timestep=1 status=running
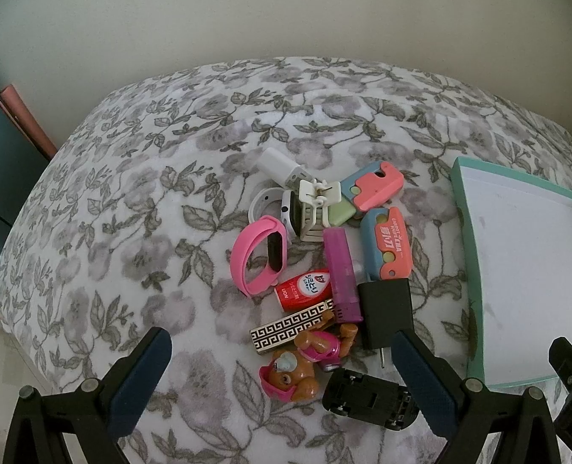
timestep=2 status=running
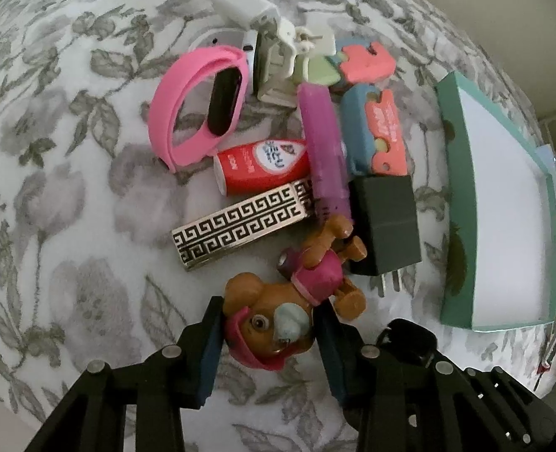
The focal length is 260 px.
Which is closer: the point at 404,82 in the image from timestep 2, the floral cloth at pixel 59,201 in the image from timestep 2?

The floral cloth at pixel 59,201 in the image from timestep 2

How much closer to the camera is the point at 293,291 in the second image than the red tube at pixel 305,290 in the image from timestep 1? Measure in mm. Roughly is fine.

96mm

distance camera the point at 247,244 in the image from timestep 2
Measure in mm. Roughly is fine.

Around 126mm

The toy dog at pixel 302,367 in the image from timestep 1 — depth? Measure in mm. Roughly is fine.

Around 160mm

